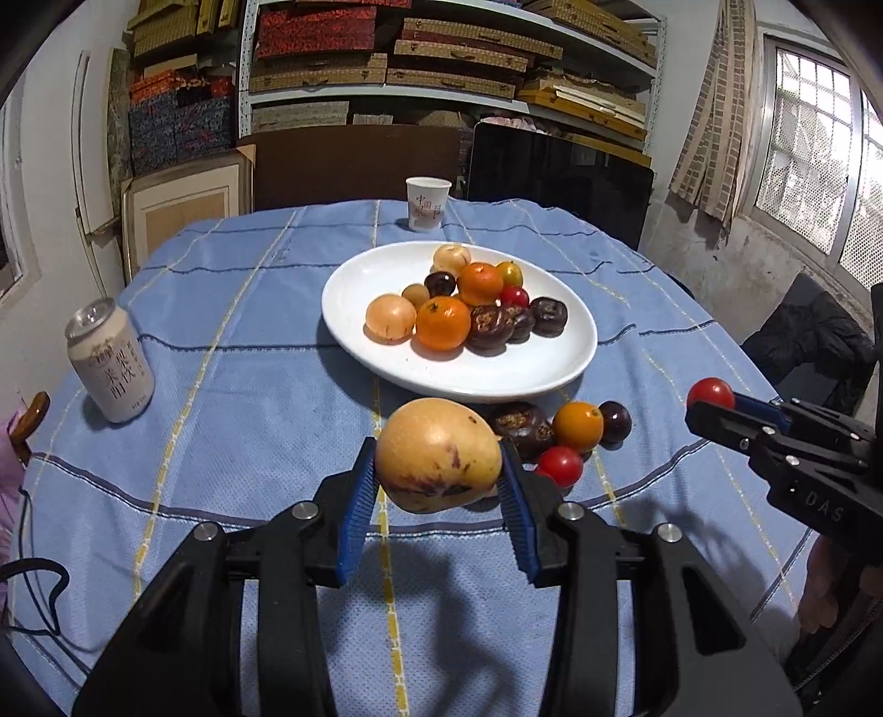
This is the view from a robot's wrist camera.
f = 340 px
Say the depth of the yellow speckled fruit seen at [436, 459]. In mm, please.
about 94 millimeters
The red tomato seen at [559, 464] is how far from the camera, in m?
about 0.195 meters
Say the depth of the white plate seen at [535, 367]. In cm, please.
about 28.5 centimeters
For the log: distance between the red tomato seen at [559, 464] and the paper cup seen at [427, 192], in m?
about 0.436 meters
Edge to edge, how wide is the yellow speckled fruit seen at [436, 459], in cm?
about 3.9 centimeters
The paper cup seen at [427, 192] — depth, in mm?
about 473 millimeters
